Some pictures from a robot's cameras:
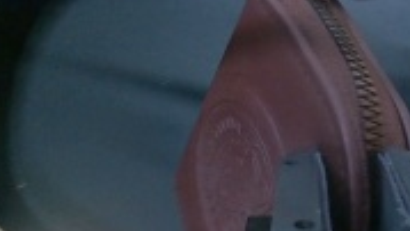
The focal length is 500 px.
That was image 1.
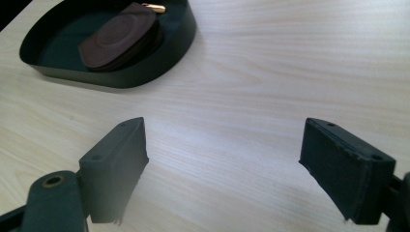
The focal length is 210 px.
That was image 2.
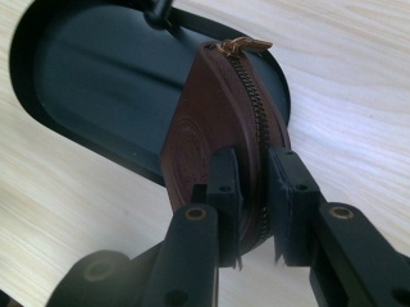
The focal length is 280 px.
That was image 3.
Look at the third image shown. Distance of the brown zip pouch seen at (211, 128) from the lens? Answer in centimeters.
around 13.3 cm

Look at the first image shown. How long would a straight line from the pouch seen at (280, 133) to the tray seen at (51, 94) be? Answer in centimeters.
around 19.0 cm

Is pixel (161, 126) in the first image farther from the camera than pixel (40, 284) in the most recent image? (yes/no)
no

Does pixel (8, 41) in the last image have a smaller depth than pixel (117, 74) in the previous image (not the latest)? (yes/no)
no

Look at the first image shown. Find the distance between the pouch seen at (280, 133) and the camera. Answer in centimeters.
around 13.3 cm

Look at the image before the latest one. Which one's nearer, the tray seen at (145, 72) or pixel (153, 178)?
pixel (153, 178)

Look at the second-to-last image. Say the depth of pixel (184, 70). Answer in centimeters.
around 23.3 cm

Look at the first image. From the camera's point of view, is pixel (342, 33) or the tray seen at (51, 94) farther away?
the tray seen at (51, 94)

